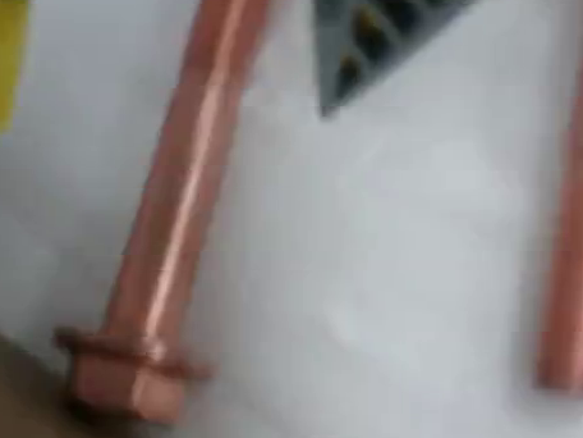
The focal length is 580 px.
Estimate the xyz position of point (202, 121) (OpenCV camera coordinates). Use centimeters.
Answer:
(-1.9, -2.1, 12.7)

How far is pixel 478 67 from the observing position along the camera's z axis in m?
0.134

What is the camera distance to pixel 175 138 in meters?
0.126

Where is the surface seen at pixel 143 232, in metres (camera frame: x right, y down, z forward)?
(-0.032, 0.003, 0.126)

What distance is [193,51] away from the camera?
0.423ft

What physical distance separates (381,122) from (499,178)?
0.030 meters

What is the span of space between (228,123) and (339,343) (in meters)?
0.057

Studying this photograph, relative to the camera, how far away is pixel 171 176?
0.412ft

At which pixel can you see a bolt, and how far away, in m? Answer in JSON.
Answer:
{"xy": [178, 204], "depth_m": 0.125}

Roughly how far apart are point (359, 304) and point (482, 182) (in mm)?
40

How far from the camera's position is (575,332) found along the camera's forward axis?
124mm

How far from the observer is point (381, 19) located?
0.074 m

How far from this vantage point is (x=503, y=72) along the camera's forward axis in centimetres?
13.4

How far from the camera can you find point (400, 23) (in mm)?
74
